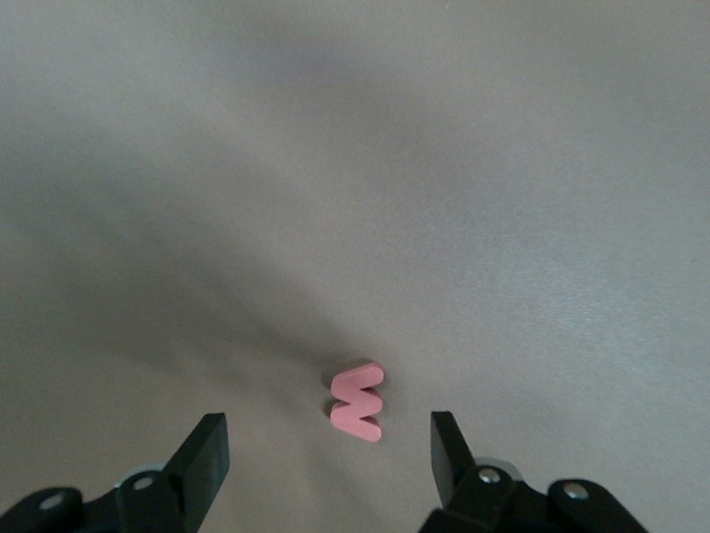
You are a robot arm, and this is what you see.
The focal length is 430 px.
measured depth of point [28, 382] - 0.212 m
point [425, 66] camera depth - 0.198 m
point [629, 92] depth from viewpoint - 0.197 m
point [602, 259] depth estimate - 0.202 m
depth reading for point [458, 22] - 0.197 m
